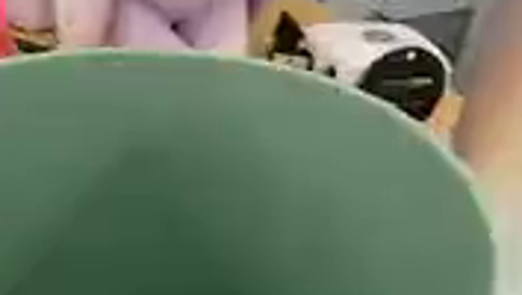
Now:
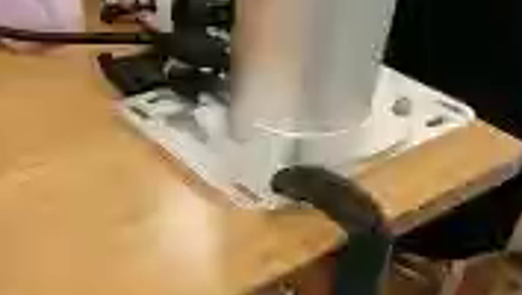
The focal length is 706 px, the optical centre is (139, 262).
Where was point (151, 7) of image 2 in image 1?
[329, 78]
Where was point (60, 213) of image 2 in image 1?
out of view
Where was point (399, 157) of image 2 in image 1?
out of view
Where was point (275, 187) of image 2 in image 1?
out of view
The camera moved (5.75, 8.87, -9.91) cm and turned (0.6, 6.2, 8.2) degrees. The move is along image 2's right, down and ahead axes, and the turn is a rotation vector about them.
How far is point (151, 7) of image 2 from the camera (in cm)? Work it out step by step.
Match in image 1: (329, 78)
Lens distortion: small
Without the rotation = (329, 78) rotated by (-0.6, -6.2, -8.2) degrees = (222, 70)
Disparity in x = 222 - 151 = 71 px
Pixels from centre = 222 - 139 = 83 px
Depth = (focal length * move right - pixels from centre * move ahead) / disparity = (706 * 5.75 - 83 * (-9.91)) / 71 = (4059.5 - (-822.53)) / 71 = 4882.03 / 71 = 68.8 cm
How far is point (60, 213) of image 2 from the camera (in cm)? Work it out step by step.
Match in image 1: out of view, so can't triangulate
Depth by eye ~ 48.4 cm
